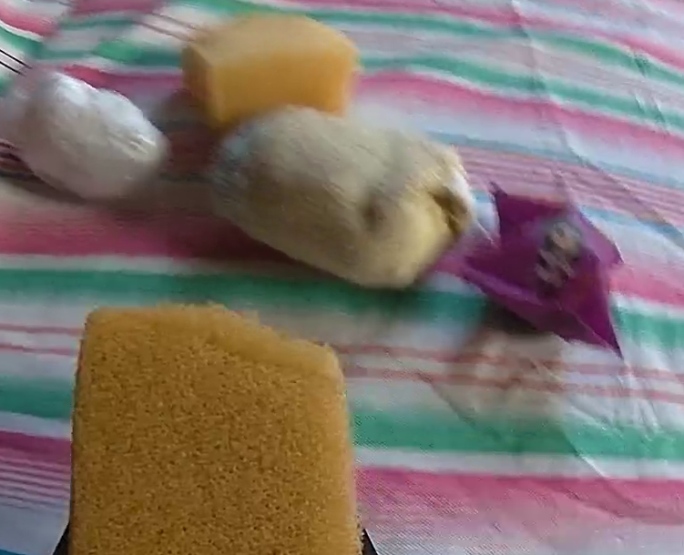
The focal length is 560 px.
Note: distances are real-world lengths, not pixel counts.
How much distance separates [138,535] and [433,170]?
0.13m

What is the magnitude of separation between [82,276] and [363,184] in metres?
0.10

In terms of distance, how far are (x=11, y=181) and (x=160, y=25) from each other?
11.5cm

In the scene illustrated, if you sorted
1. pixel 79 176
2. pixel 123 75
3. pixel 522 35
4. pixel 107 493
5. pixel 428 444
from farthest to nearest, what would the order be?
pixel 522 35 > pixel 123 75 > pixel 79 176 > pixel 428 444 > pixel 107 493

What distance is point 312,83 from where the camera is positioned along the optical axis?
198mm

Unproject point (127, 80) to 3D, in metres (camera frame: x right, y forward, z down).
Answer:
(-0.096, 0.244, -0.098)

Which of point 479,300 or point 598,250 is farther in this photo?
point 479,300

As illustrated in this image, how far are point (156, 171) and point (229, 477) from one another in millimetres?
140

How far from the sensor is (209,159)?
216 mm

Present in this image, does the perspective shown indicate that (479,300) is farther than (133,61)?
No

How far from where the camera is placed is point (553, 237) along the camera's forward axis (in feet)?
0.55

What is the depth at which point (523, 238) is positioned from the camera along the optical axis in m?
0.17

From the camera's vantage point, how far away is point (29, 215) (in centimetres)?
19.6

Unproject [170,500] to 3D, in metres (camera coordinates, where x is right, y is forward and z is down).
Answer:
(-0.026, 0.080, 0.035)

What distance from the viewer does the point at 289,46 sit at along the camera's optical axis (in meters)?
0.20

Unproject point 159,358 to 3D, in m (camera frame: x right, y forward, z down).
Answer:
(-0.031, 0.092, 0.014)

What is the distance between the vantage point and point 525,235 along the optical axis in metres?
0.17

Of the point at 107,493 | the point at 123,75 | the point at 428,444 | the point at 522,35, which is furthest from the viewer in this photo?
the point at 522,35

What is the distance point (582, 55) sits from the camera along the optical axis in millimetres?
287

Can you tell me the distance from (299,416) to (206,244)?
115 mm

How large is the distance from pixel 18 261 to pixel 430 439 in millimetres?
158

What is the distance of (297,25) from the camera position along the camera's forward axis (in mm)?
206

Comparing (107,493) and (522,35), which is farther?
(522,35)
